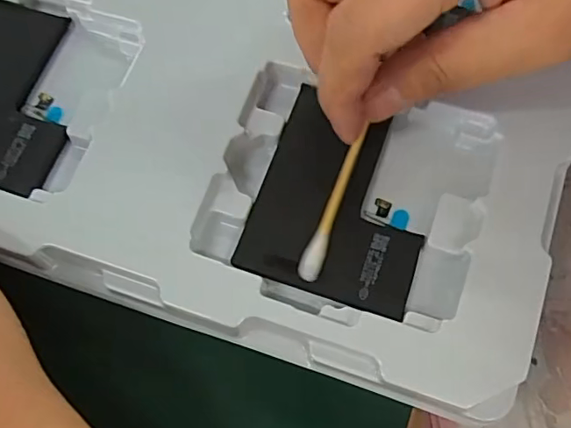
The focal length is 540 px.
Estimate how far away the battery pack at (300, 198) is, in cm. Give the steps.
Edge pixels: (389, 120), (321, 297)
Actual size ~ 6.8 cm
Apparent size = sqrt((389 - 321)**2 + (297 - 120)**2) = 190 px
Depth = focal length * actual size / apparent size = 540 * 6.8 / 190 = 19.3 cm
